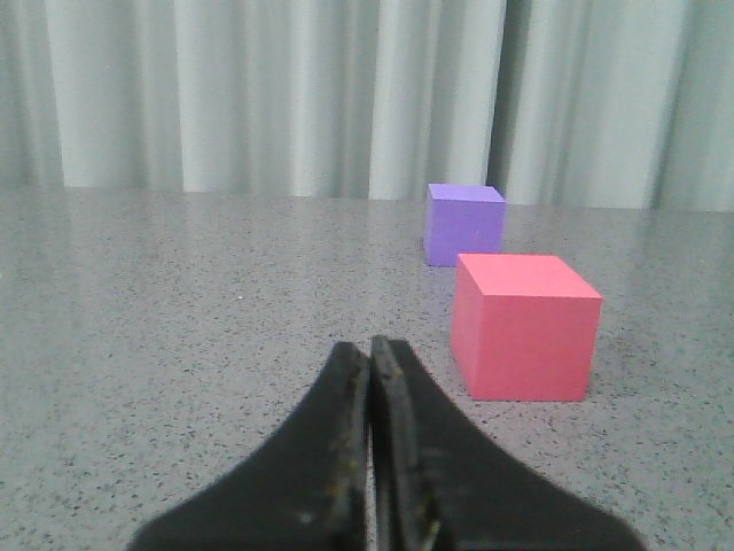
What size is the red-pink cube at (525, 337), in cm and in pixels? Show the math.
True size ≈ 8.3 cm
Opposite edges: (523, 399), (529, 255)
Size in the image = sqrt((529 - 523)^2 + (399 - 255)^2) = 144 px
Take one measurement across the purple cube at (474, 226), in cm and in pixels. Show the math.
True size ≈ 6.6 cm
Opposite edges: (425, 224), (503, 228)
Size in the image = sqrt((503 - 425)^2 + (228 - 224)^2) = 78 px
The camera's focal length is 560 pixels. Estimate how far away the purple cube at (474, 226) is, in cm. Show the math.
Depth = focal length * true size / size in the image = 560 * 6.6 / 78 = 47.4 cm
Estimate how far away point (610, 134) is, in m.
0.71
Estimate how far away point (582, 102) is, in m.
0.72
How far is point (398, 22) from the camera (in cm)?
64.6
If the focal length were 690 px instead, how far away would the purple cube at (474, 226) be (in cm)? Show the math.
Depth = focal length * true size / size in the image = 690 * 6.6 / 78 = 58.4 cm
